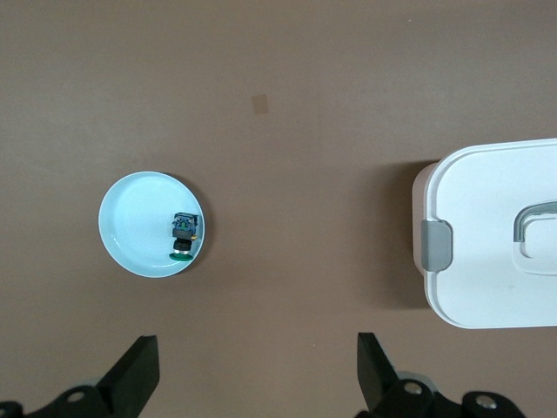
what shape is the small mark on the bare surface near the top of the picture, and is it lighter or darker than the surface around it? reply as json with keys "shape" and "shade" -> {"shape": "square", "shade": "darker"}
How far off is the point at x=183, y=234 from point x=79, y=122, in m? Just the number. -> 0.266
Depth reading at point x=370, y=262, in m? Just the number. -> 0.587
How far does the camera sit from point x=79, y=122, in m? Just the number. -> 0.575
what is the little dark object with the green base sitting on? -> it's sitting on a light blue round plate.
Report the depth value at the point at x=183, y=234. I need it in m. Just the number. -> 0.561
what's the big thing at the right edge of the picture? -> it's a container with a white lid that has grey clips and a grey handle.
